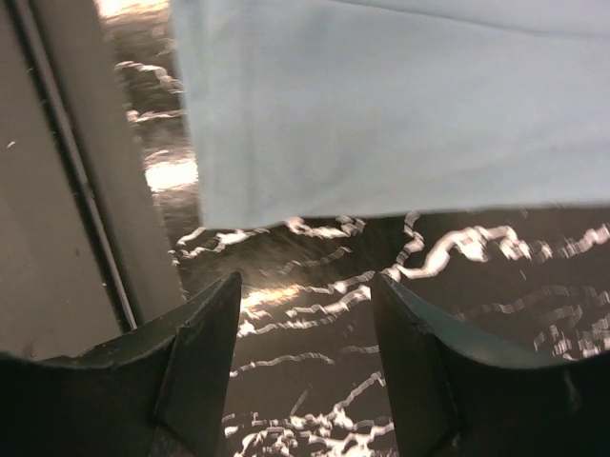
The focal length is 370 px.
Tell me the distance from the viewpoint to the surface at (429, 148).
23.7 centimetres
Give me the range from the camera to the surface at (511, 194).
25.5 centimetres
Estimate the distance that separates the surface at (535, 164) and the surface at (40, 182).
30.8 centimetres
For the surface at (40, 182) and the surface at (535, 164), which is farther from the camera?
The surface at (535, 164)
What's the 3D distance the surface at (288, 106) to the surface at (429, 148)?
9.3 centimetres
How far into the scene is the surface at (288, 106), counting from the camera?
21.8 centimetres
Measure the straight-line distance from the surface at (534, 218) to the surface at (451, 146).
8.6 centimetres
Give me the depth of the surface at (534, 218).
26.3 centimetres
